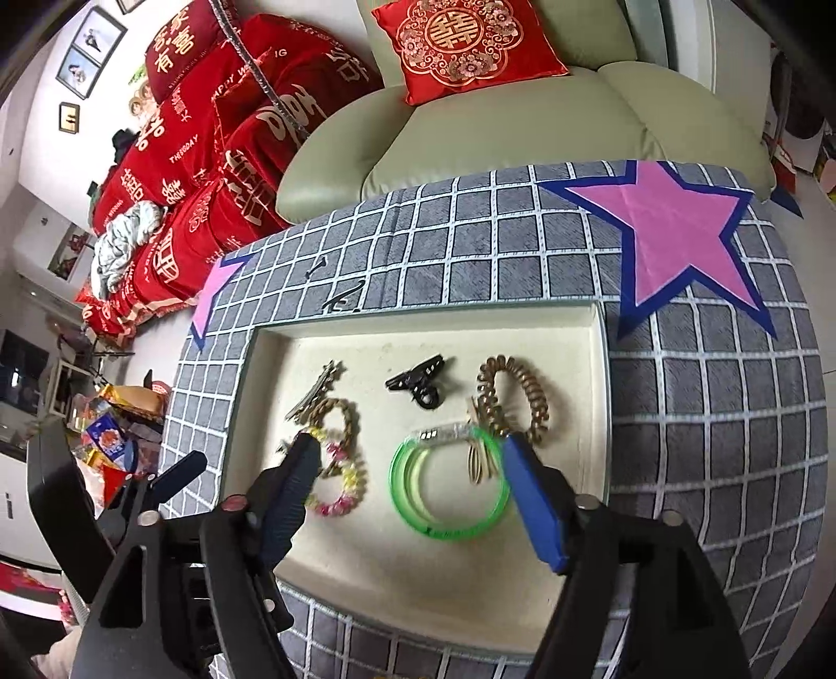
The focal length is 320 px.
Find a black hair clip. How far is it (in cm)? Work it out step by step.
Pixel: (416, 380)
Opposite edges: (412, 368), (433, 409)
Size in the image = sqrt((433 - 412)**2 + (409 - 368)**2) = 46 px
Actual size ~ 3.0 cm
Distance from the camera = focal length * actual size / size in the image = 320 * 3.0 / 46 = 20.9 cm
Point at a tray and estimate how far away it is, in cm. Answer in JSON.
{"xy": [483, 593], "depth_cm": 15.8}
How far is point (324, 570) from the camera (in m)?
0.204
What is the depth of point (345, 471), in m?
0.216
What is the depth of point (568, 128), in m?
0.369
